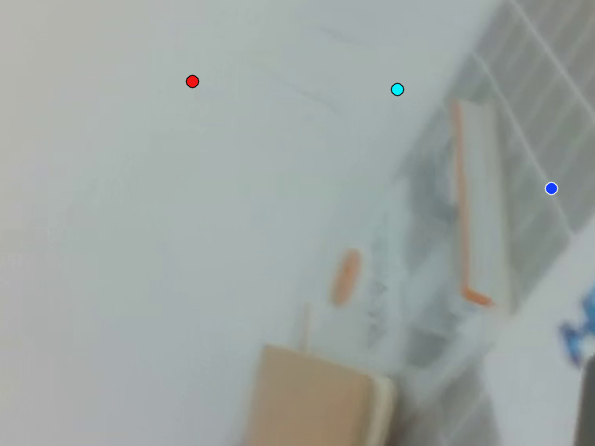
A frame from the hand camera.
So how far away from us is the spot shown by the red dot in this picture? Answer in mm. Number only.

778

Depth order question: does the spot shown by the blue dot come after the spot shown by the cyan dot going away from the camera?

no

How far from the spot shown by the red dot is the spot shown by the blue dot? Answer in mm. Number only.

340

